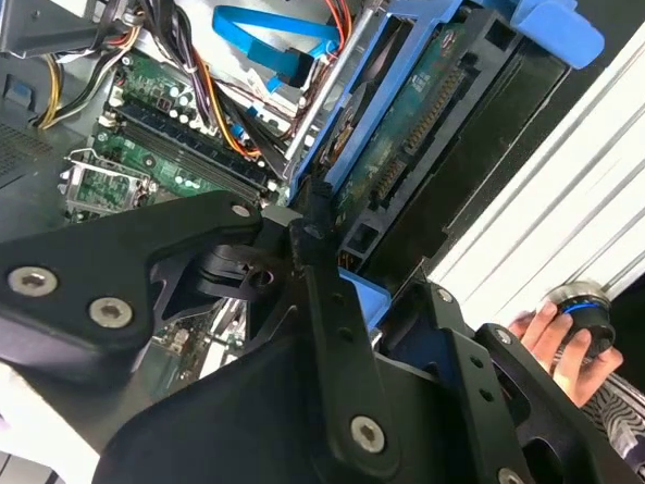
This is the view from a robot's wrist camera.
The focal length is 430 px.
How far do you reckon pixel (x=472, y=98) is from the disk at (x=435, y=109), in millimeters?
9
Can you measure pixel (x=531, y=85) to pixel (x=351, y=115), in millimeters?
83
checking depth order, pixel (x=228, y=459) or the disk at (x=435, y=109) nearer the camera?
pixel (x=228, y=459)
Report the depth value at pixel (x=531, y=85). Answer in millimeters.
105
What distance separates pixel (x=472, y=98) from the camera, in millimeters?
108
Relative to the camera, is pixel (x=351, y=115) farther off than pixel (x=431, y=412)? True or false?
True
